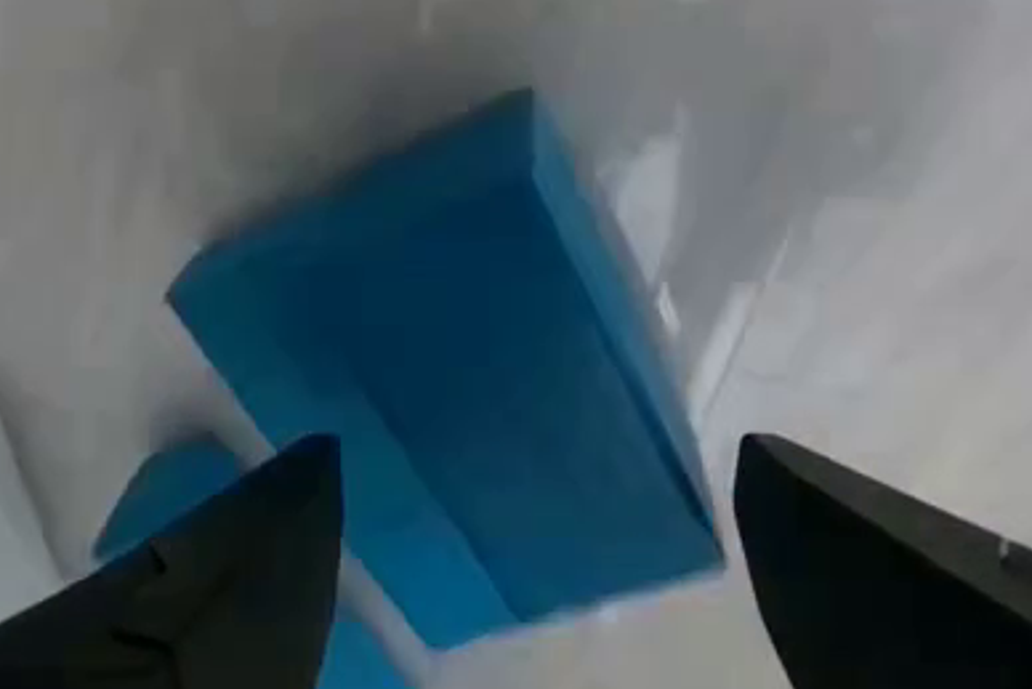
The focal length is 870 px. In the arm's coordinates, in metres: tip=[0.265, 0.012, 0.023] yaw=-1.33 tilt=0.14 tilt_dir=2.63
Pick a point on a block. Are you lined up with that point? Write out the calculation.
Block: at (448, 376)
Where the gripper would land: (532, 467)
Offset right in the picture ≈ -0.011 m
Offset up in the picture ≈ 0.013 m
Picture right, in the arm's axes = (cos(yaw), sin(yaw)) = (cos(-1.33), sin(-1.33)) = (0.238, -0.971)
Picture up, in the arm's axes = (-sin(yaw), cos(yaw)) = (0.971, 0.238)
Move = offset right × picture right + offset up × picture up = -0.011 × (0.238, -0.971) + 0.013 × (0.971, 0.238) = (0.010, 0.014) m
Goal = tip + move = (0.265, 0.012) + (0.010, 0.014) = (0.275, 0.026) m
Length of the move = √(0.010² + 0.014²) = 0.017 m
Lined up (within 0.02 m)? 0.017 < 0.02, so yes
